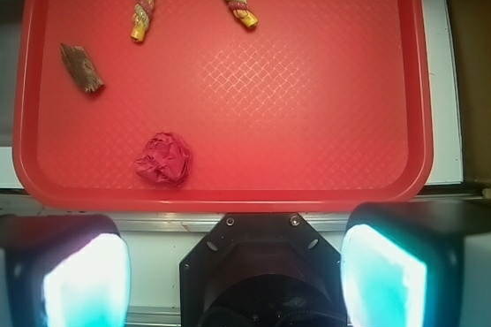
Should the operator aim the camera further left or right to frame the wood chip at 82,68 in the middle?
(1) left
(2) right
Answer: 1
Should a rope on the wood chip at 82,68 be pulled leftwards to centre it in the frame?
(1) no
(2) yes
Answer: 1
